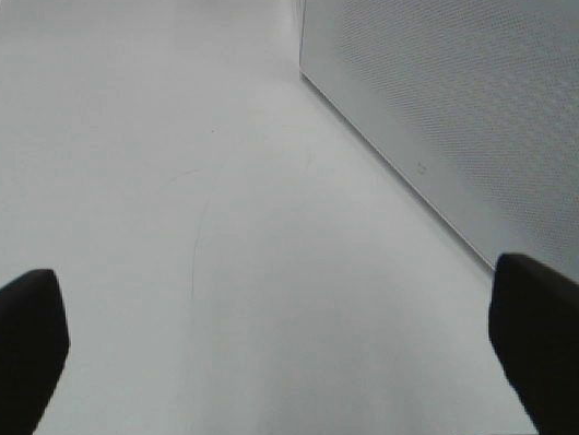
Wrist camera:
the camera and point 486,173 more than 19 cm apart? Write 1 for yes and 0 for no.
1
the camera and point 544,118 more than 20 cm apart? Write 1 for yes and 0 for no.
1
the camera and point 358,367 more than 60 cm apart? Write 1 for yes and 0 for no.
0
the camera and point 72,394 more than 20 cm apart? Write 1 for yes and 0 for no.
1
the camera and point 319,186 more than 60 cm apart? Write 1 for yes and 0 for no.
0
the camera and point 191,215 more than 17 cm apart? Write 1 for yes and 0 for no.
1
